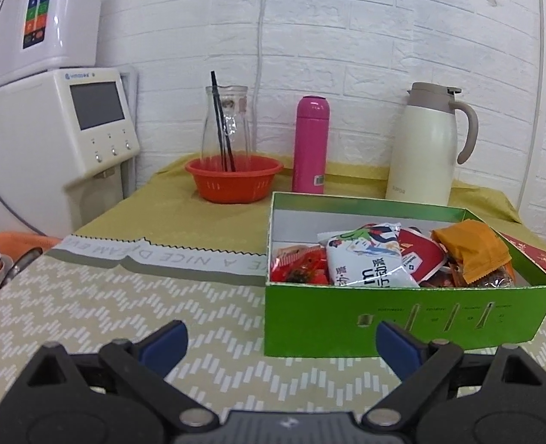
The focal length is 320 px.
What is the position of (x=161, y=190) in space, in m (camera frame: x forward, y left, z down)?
(0.634, 0.232, -0.068)

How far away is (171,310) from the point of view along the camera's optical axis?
0.282m

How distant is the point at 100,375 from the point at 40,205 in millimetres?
643

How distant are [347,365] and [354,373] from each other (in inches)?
0.39

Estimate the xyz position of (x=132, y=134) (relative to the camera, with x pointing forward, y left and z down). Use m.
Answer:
(0.671, 0.326, -0.206)

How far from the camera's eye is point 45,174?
1.677 ft

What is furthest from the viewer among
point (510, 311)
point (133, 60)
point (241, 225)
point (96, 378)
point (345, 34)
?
point (133, 60)

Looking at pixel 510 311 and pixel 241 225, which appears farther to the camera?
pixel 241 225

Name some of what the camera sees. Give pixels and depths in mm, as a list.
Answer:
- table [111,304]: 280 mm

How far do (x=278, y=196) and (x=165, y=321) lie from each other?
208 millimetres

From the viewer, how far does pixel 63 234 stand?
563mm

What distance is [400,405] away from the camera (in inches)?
2.30

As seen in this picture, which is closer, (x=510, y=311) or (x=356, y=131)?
(x=510, y=311)

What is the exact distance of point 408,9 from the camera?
0.529m

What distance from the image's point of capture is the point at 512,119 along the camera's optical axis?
57.0cm

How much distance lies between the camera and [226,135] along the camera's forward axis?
559mm

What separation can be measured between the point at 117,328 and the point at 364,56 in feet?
2.114

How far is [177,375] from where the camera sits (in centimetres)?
21.0
